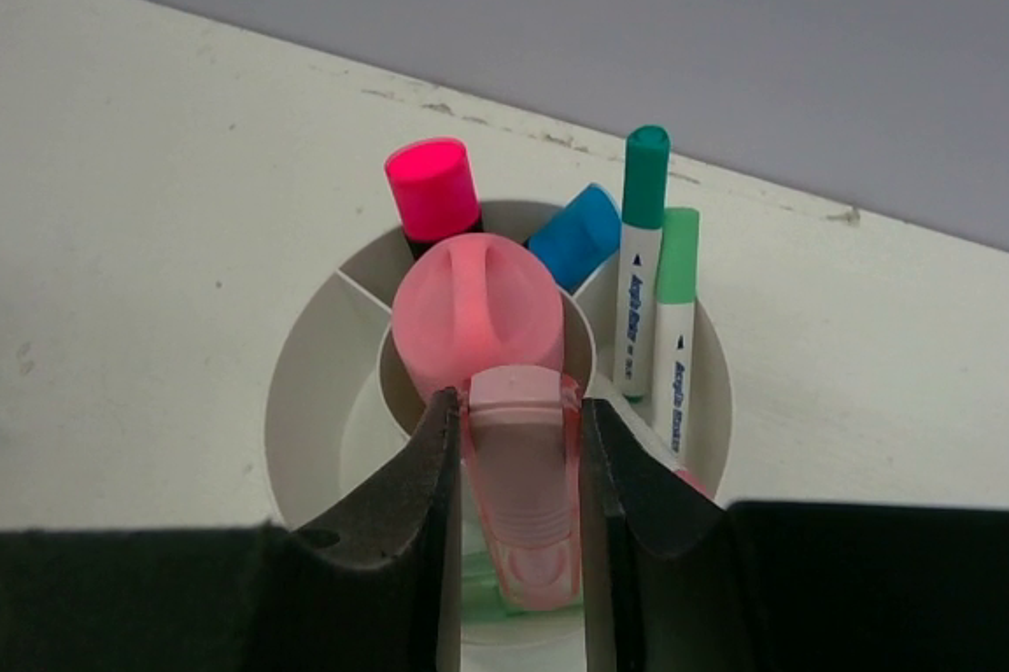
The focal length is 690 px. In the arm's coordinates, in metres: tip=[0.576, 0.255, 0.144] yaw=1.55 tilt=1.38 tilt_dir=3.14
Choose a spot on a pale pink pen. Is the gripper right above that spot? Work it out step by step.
Pale pink pen: pixel (526, 513)
Spot straight below the gripper: (523, 415)
Offset right in the image ≈ -0.001 m
Offset up in the image ≈ -0.017 m
Image right, in the arm's axes = (cos(yaw), sin(yaw)) = (cos(1.55), sin(1.55)) = (0.021, 1.000)
Image up, in the arm's axes = (-sin(yaw), cos(yaw)) = (-1.000, 0.021)
Move = offset right * image right + offset up * image up = -0.001 * (0.021, 1.000) + (-0.017) * (-1.000, 0.021) = (0.017, -0.001) m
New position = tip + move = (0.576, 0.255) + (0.017, -0.001) = (0.593, 0.254) m
Distance to move = sqrt(0.017^2 + (-0.001)^2) = 0.017 m
Lined up (within 0.02 m)? 0.017 < 0.02, so yes
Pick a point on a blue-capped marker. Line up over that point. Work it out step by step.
Blue-capped marker: pixel (575, 237)
Spot straight below the gripper: (523, 415)
Offset right in the image ≈ 0.013 m
Offset up in the image ≈ 0.083 m
Image right, in the arm's axes = (cos(yaw), sin(yaw)) = (cos(1.55), sin(1.55)) = (0.021, 1.000)
Image up, in the arm's axes = (-sin(yaw), cos(yaw)) = (-1.000, 0.021)
Move = offset right * image right + offset up * image up = 0.013 * (0.021, 1.000) + 0.083 * (-1.000, 0.021) = (-0.083, 0.015) m
New position = tip + move = (0.576, 0.255) + (-0.083, 0.015) = (0.493, 0.270) m
Distance to move = sqrt((-0.083)^2 + 0.015^2) = 0.084 m
Lined up already (within 0.02 m)? 0.084 >= 0.02, so no
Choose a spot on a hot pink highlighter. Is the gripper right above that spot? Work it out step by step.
Hot pink highlighter: pixel (431, 191)
Spot straight below the gripper: (523, 415)
Offset right in the image ≈ -0.031 m
Offset up in the image ≈ 0.085 m
Image right, in the arm's axes = (cos(yaw), sin(yaw)) = (cos(1.55), sin(1.55)) = (0.021, 1.000)
Image up, in the arm's axes = (-sin(yaw), cos(yaw)) = (-1.000, 0.021)
Move = offset right * image right + offset up * image up = -0.031 * (0.021, 1.000) + 0.085 * (-1.000, 0.021) = (-0.086, -0.029) m
New position = tip + move = (0.576, 0.255) + (-0.086, -0.029) = (0.490, 0.226) m
Distance to move = sqrt((-0.086)^2 + (-0.029)^2) = 0.091 m
Lined up (within 0.02 m)? 0.091 >= 0.02, so no
